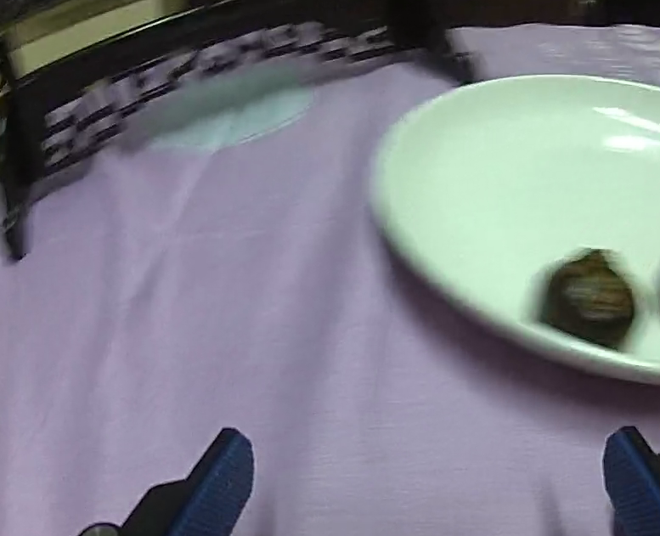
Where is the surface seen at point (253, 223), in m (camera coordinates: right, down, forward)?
(-0.043, -0.025, 0.292)

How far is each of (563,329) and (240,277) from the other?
153 millimetres

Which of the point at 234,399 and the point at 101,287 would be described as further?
the point at 101,287

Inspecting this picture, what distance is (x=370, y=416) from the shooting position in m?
0.181

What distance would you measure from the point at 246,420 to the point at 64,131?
0.303 metres

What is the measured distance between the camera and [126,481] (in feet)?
0.573

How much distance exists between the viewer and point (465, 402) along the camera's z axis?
0.590ft

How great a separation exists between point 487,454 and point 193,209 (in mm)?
228

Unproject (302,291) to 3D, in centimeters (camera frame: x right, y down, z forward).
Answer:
(-1.3, 1.1, 23.9)

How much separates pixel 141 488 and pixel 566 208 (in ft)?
0.776

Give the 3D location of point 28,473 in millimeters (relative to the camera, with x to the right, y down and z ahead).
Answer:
(-133, 83, 184)

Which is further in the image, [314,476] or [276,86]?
[276,86]

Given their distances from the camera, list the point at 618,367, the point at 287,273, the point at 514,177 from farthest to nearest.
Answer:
the point at 514,177 → the point at 287,273 → the point at 618,367

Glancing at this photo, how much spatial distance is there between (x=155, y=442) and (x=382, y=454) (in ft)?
0.288

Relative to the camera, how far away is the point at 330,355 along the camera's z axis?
0.675 ft

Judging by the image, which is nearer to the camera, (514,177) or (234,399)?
(234,399)

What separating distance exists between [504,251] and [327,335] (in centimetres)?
9.1

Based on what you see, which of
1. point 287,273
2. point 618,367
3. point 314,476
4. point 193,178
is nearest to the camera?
point 618,367

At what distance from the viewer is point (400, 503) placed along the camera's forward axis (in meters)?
0.155

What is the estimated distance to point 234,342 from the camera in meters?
0.221

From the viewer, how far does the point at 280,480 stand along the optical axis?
168mm

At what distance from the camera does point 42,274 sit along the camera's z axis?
0.973ft

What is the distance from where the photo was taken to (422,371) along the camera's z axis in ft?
0.635
